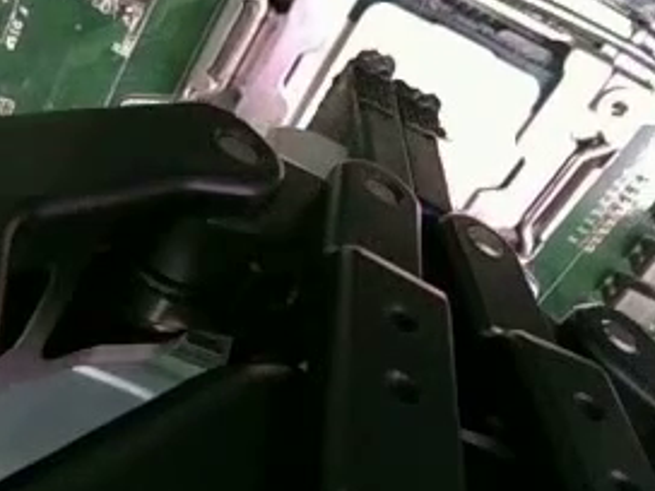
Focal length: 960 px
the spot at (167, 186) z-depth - 9.9 cm
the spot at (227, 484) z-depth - 7.5 cm
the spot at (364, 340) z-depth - 8.6 cm
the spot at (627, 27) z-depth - 18.1 cm
